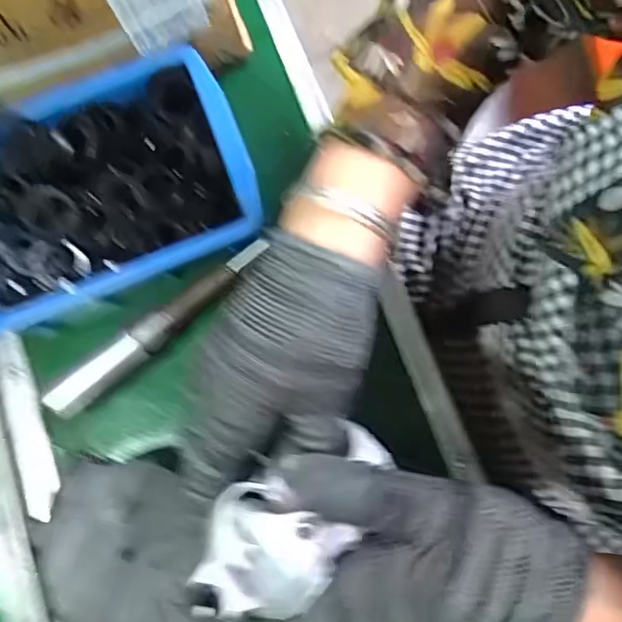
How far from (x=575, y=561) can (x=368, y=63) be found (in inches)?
9.39

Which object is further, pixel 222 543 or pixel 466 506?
pixel 222 543

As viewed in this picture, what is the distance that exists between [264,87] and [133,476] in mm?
286

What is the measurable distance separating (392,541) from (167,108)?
0.30 meters

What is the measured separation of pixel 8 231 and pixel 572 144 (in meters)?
0.34

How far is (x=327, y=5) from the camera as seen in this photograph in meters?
1.24

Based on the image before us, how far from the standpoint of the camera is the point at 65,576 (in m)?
0.36

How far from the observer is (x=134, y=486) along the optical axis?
36.0cm

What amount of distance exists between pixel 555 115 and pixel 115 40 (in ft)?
1.18

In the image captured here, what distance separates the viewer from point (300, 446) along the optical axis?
10.39 inches

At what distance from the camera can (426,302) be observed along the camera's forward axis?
497mm

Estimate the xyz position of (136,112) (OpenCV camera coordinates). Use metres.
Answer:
(-0.122, -0.141, 0.386)

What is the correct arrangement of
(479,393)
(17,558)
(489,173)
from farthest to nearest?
1. (489,173)
2. (479,393)
3. (17,558)

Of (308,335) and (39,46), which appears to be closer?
(308,335)

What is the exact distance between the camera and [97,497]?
0.36m

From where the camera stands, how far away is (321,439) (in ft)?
0.87

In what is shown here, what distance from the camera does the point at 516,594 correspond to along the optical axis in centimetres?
22.1

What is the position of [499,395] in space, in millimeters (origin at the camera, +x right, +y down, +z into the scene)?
(138, 60, 407)

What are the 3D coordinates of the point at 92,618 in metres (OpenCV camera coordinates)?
(-0.127, 0.178, 0.354)

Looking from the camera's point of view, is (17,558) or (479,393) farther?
(479,393)

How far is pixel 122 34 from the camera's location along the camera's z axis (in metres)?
0.33

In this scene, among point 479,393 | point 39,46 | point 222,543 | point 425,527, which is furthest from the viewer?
point 479,393

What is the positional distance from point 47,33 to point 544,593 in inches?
14.53
